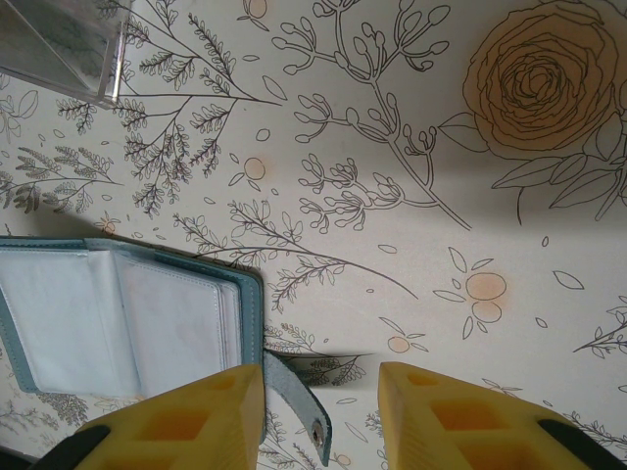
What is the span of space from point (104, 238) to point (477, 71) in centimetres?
18.1

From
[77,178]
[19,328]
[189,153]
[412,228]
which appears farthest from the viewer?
[19,328]

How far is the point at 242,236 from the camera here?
0.162m

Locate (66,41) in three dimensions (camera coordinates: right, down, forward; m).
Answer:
(-0.099, -0.077, 0.150)

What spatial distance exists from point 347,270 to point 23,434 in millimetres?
373

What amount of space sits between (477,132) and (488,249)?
0.125 feet

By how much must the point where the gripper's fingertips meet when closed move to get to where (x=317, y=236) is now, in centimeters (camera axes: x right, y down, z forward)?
(-0.1, -3.5, 5.5)

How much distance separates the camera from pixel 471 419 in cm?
7.1

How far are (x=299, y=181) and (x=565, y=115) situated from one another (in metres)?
0.085

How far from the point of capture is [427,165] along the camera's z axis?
123 millimetres

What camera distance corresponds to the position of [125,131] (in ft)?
0.542

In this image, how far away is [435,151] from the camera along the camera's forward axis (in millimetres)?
121

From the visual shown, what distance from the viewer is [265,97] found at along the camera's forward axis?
0.135 m

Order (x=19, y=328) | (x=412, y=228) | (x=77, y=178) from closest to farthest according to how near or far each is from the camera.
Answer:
(x=412, y=228)
(x=77, y=178)
(x=19, y=328)

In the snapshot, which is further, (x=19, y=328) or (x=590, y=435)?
(x=19, y=328)

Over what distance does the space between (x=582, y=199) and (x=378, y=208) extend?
61 mm

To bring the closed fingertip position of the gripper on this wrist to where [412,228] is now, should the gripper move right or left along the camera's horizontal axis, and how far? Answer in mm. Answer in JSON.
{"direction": "right", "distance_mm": 32}

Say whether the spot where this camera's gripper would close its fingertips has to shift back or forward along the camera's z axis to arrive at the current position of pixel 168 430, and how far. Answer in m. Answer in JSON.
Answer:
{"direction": "back", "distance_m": 0.022}

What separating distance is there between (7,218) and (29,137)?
0.065 m

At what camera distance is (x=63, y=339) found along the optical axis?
21.0 cm

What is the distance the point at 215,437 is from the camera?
6.0cm

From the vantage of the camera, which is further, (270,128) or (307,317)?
(307,317)

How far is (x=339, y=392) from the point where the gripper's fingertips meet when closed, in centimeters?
9.0

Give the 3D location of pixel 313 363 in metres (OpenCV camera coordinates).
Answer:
(-0.001, 0.059, 0.174)

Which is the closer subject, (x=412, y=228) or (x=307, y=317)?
(x=412, y=228)

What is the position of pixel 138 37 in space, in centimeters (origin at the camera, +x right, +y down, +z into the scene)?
(-6.8, -7.6, 14.6)

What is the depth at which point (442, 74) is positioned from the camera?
0.112 metres
